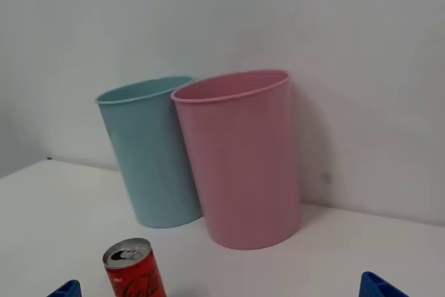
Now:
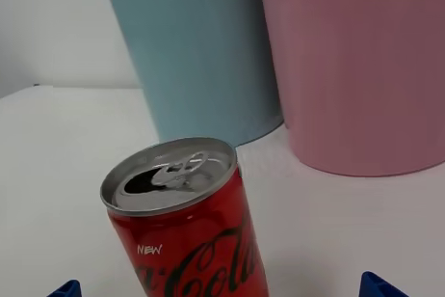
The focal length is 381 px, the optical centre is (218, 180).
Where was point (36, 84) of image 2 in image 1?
[49, 158]
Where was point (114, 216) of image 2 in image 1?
[106, 267]
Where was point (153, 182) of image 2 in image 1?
[121, 256]
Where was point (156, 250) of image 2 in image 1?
[120, 280]
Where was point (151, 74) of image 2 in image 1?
[130, 182]
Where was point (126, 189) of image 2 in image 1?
[111, 258]
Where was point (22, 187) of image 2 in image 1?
[46, 243]
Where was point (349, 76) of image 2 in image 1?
[224, 200]
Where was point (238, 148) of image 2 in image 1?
[179, 227]
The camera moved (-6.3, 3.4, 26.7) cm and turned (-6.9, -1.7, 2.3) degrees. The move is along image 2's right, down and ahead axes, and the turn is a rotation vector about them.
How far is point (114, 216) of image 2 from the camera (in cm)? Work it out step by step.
Match in image 1: (106, 267)
Lens distortion: small
Without the rotation = (106, 267) rotated by (6.9, 1.7, -2.3) degrees = (123, 223)
Shift in x = 123 - 114 = 9 px, too small to triangulate
Depth by eye ≈ 13.0 cm
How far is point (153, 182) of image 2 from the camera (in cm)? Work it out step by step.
Match in image 1: (121, 256)
Lens distortion: small
Without the rotation = (121, 256) rotated by (6.9, 1.7, -2.3) degrees = (137, 212)
Shift in y = 212 - 182 = 30 px
Pixels from centre = 212 - 180 = 32 px
Depth = (focal length * move down - pixels from centre * move ahead) / shift = (381 * 3.4 - 32 * 26.7) / 30 = (1295.4 - 854.4) / 30 = 441 / 30 = 14.7 cm
